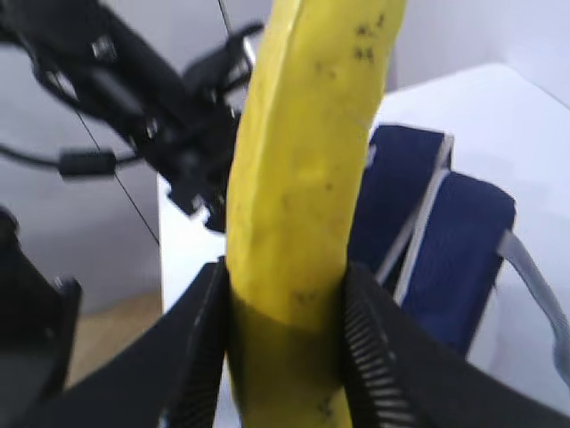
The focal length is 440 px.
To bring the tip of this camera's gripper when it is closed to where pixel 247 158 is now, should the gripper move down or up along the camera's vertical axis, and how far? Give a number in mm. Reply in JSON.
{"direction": "up", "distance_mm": 35}

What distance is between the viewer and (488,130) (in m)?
0.67

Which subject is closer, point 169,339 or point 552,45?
point 169,339

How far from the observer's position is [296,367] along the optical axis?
100 mm

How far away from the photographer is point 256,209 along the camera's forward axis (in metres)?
0.10

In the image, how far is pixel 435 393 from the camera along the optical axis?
0.207 ft

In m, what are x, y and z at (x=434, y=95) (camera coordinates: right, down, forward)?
(0.258, -0.178, 0.770)

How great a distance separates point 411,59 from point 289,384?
3.566ft

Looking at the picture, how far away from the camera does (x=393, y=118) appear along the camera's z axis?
75.0 cm

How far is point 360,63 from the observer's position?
9.6 centimetres

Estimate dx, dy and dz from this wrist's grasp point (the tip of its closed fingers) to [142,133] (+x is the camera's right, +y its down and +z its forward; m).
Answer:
(-0.105, -0.073, 0.201)

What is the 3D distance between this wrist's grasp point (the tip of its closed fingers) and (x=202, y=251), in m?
0.50

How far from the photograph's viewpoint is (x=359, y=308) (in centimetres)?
9.2

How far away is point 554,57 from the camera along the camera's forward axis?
2.064 ft

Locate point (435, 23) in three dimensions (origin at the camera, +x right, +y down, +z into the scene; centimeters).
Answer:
(30.7, -36.1, 91.4)

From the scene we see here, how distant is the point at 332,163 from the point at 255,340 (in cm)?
4.3

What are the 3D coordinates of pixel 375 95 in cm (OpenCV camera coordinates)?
(2.0, -2.3, 10.0)

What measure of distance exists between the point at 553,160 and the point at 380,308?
2.005ft

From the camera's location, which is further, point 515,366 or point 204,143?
point 515,366

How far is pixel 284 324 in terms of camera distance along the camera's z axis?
0.10m

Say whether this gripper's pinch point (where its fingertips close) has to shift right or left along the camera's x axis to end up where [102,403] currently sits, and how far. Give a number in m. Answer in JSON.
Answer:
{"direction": "left", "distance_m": 0.024}

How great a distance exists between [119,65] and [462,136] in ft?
1.75

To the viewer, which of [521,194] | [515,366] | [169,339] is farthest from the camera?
[521,194]

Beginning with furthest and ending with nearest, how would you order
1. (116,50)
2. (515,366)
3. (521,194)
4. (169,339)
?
(521,194) > (515,366) > (116,50) > (169,339)

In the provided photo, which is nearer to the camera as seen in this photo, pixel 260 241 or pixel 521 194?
pixel 260 241
